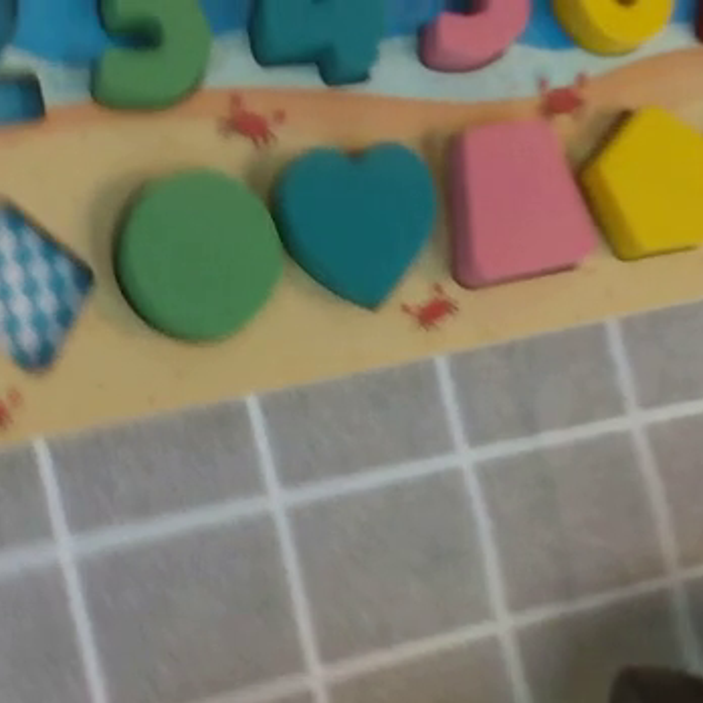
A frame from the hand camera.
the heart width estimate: 3.5 cm.
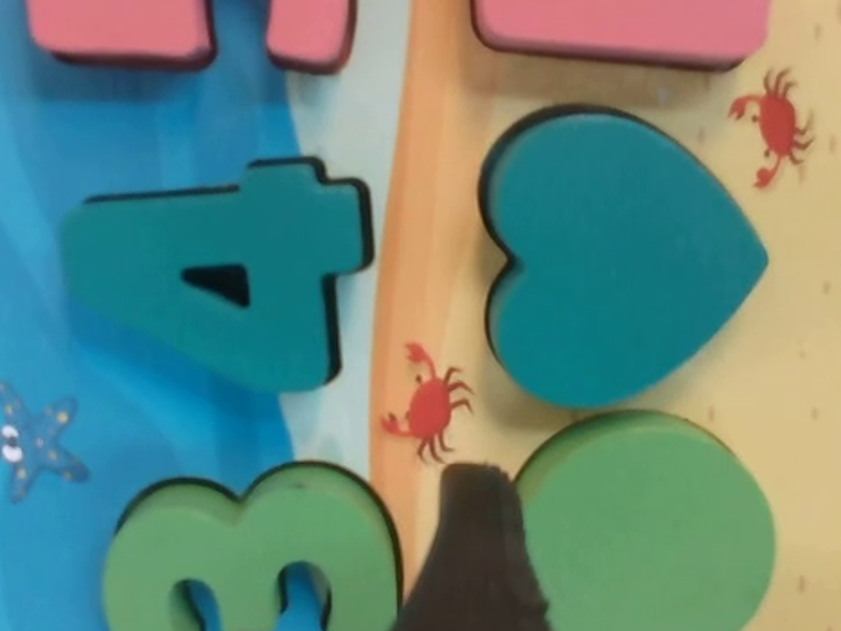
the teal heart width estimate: 3.6 cm.
